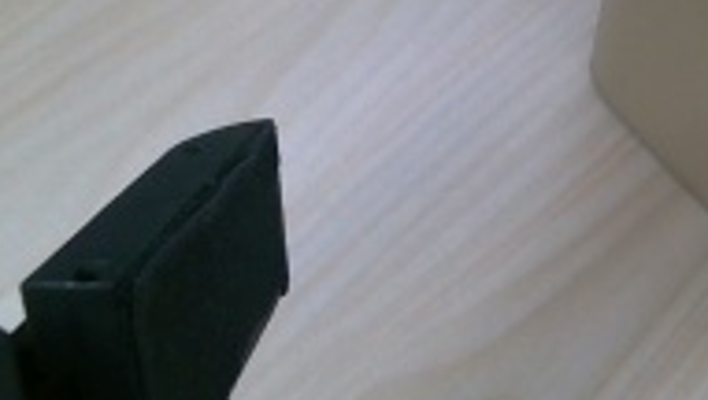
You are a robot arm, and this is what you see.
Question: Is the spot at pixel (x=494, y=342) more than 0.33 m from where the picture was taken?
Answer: no

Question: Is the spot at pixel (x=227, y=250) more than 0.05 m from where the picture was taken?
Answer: yes

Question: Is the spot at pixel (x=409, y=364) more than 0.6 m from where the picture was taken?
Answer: no

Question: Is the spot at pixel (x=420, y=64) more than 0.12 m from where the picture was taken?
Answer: yes

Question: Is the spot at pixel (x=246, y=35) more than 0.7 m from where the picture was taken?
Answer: no

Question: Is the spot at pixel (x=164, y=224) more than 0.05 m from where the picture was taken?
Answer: yes

